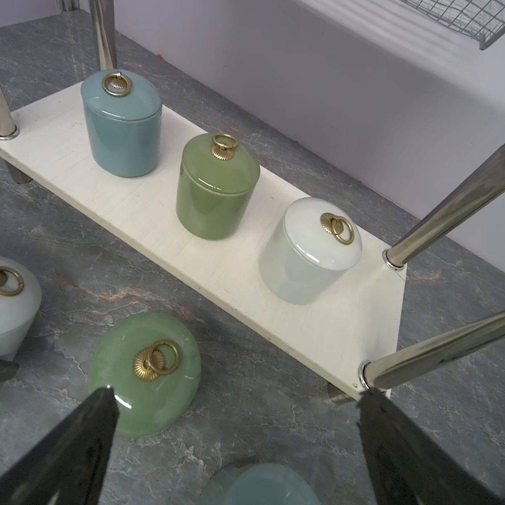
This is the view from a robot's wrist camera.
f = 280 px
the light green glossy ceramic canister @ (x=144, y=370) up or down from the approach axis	down
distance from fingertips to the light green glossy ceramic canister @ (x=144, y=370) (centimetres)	12.5
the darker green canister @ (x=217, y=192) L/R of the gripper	left
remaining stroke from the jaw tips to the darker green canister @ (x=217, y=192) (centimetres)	18.1
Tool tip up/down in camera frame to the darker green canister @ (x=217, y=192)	up
